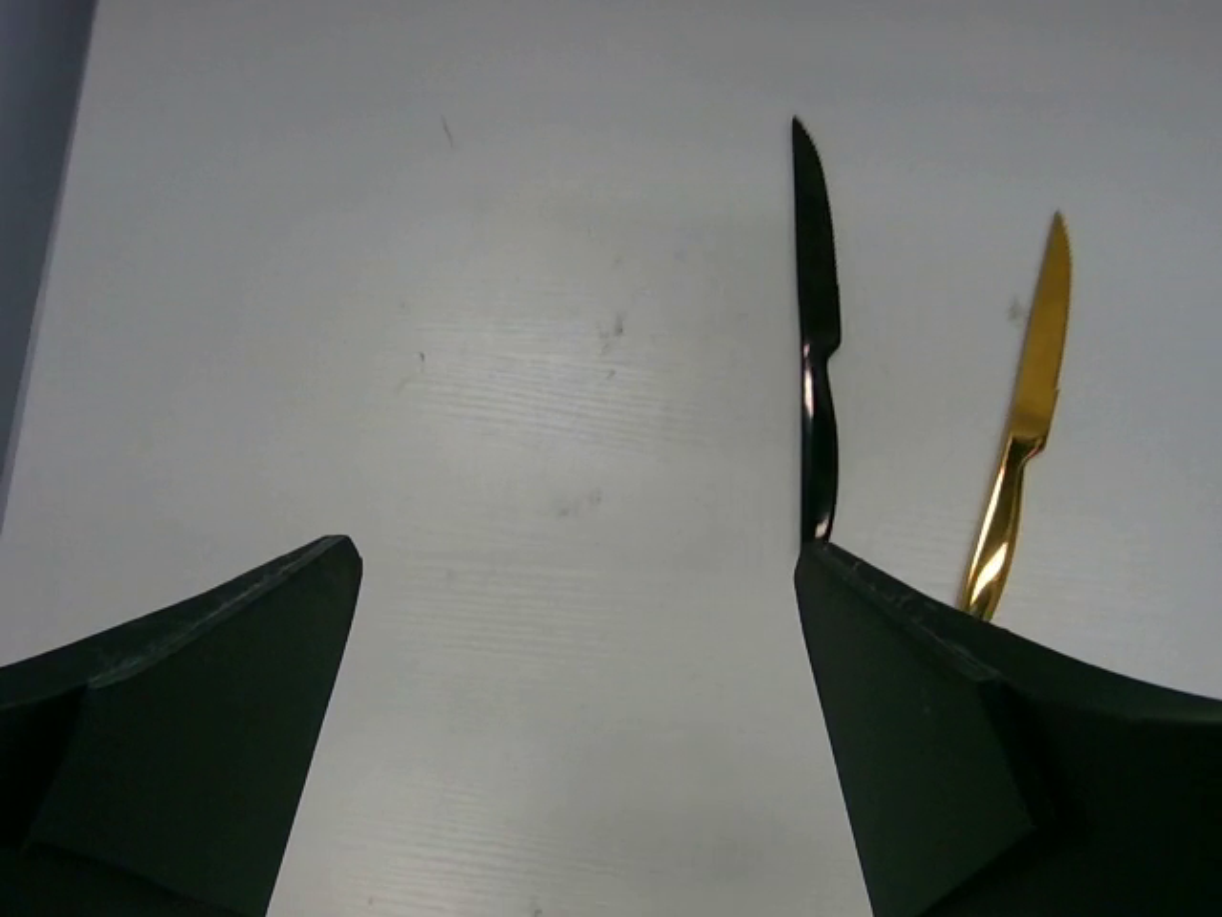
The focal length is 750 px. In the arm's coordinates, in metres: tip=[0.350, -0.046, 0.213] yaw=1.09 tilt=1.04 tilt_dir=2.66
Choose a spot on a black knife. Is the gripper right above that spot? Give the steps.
Black knife: at (816, 346)
Spot straight below the gripper: (593, 573)
Offset right in the picture ≈ 0.105 m
Offset up in the picture ≈ 0.106 m
Picture right, in the arm's axes = (cos(yaw), sin(yaw)) = (cos(1.09), sin(1.09)) = (0.462, 0.887)
Picture up, in the arm's axes = (-sin(yaw), cos(yaw)) = (-0.887, 0.462)
Move = offset right × picture right + offset up × picture up = 0.105 × (0.462, 0.887) + 0.106 × (-0.887, 0.462) = (-0.046, 0.142) m
Goal = tip + move = (0.350, -0.046) + (-0.046, 0.142) = (0.304, 0.096) m
Length of the move = √((-0.046)² + 0.142²) = 0.149 m
Lined up (within 0.02 m)? 0.149 ≥ 0.02, so no
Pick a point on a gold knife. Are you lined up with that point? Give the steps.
Gold knife: at (1033, 402)
Spot straight below the gripper: (593, 573)
Offset right in the picture ≈ 0.207 m
Offset up in the picture ≈ 0.081 m
Picture right, in the arm's axes = (cos(yaw), sin(yaw)) = (cos(1.09), sin(1.09)) = (0.462, 0.887)
Picture up, in the arm's axes = (-sin(yaw), cos(yaw)) = (-0.887, 0.462)
Move = offset right × picture right + offset up × picture up = 0.207 × (0.462, 0.887) + 0.081 × (-0.887, 0.462) = (0.024, 0.221) m
Goal = tip + move = (0.350, -0.046) + (0.024, 0.221) = (0.374, 0.175) m
Length of the move = √(0.024² + 0.221²) = 0.222 m
Lined up (within 0.02 m)? 0.222 ≥ 0.02, so no
